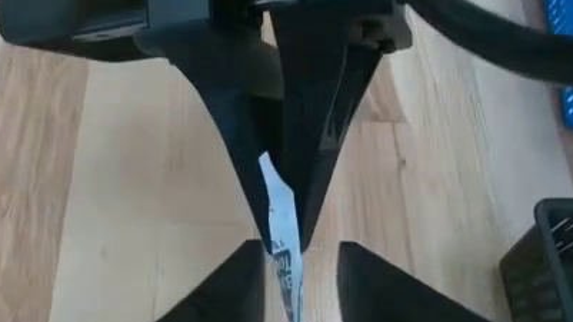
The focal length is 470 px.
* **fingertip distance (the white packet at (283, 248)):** 3.8 centimeters
